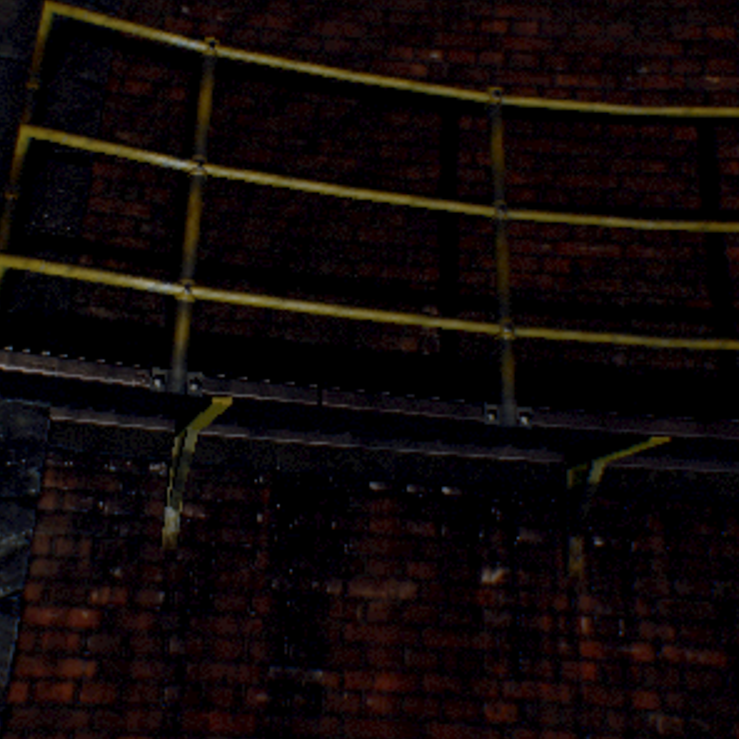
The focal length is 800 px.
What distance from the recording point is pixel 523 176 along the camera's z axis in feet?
14.1

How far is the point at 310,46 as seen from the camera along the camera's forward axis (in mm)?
4033

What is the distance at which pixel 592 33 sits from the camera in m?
4.31

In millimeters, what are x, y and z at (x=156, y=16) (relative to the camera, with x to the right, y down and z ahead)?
(-1084, -1809, 3732)

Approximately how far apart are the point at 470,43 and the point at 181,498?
2793 millimetres

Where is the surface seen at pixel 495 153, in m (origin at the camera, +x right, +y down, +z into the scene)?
(0.48, -0.87, 3.13)

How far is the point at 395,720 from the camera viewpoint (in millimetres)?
3801

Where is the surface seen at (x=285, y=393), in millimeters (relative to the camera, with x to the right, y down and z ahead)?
(-294, 59, 2722)

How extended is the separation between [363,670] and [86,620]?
1228 mm

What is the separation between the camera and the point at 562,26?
430 cm

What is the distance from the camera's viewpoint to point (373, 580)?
3.89 m

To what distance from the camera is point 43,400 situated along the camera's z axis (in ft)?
10.9

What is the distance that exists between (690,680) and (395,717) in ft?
4.30

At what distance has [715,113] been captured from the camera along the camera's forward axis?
3312 mm

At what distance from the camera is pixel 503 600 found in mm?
3993
